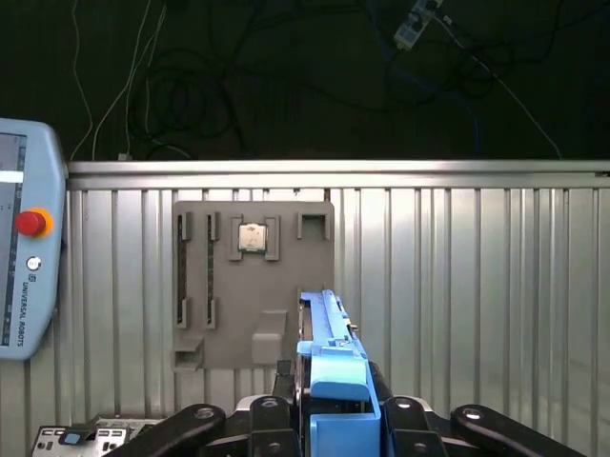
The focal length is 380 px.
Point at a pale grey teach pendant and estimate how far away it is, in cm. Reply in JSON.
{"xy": [24, 276], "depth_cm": 45.6}
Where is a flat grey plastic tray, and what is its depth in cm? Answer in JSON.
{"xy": [287, 268], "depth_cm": 48.5}
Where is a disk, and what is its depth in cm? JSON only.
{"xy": [329, 333], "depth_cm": 17.2}
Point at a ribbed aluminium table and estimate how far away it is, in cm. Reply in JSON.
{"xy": [477, 287], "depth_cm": 49.9}
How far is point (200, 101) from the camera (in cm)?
131.6
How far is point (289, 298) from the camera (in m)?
0.487
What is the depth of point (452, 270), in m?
0.499
